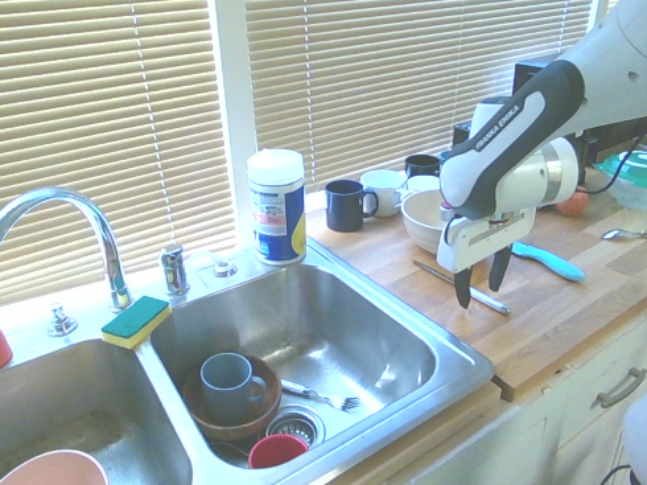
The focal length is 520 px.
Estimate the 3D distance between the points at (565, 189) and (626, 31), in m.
0.251
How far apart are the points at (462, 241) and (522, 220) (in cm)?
14.6
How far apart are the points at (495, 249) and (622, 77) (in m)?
0.410
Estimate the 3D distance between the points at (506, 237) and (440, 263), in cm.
12.9
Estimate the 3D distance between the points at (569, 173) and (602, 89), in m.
0.192
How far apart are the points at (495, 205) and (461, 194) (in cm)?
4.4
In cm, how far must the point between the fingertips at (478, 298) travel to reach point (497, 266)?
6.3
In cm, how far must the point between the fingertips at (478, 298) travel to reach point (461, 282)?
8.3
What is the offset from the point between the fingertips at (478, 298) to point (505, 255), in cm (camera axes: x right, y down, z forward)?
3.7, -7.5, -2.1
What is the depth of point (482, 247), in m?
0.812
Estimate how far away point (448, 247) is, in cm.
78.2
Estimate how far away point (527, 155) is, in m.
0.572
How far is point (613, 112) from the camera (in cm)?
50.0
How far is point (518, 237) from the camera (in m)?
0.862
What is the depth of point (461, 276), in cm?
83.0
